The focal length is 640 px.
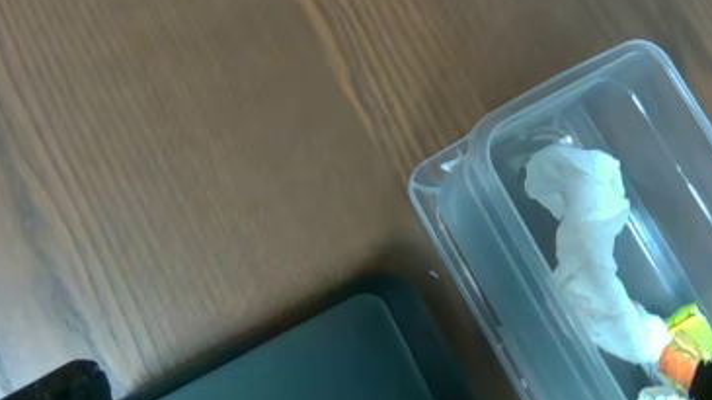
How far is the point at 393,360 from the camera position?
37.0 cm

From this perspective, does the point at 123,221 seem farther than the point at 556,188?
No

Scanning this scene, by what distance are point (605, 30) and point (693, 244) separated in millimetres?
168

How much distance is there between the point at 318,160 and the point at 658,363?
245mm

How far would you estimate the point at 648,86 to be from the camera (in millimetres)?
380

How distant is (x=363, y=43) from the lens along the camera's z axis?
1.357 feet

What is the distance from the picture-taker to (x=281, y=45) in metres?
0.40

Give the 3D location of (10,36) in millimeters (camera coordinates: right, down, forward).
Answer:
(-197, -94, 370)

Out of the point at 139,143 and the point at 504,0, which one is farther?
the point at 504,0

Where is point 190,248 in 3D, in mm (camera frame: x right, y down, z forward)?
(-92, 27, 365)

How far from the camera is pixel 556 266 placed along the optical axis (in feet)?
1.29

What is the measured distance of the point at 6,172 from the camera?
1.163 ft

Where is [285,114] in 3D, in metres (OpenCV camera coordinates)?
(-0.043, -0.053, 0.393)

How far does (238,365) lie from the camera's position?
0.35 meters

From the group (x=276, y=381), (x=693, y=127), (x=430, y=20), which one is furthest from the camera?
(x=430, y=20)

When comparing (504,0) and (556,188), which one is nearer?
(556,188)

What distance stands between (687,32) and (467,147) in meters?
0.23

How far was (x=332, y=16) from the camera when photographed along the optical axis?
16.27 inches

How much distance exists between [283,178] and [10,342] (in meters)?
0.17

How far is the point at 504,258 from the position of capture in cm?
37.3

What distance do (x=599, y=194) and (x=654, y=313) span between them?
0.10m

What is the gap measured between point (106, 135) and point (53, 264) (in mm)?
76

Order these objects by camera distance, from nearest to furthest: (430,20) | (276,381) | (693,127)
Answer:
(276,381), (693,127), (430,20)
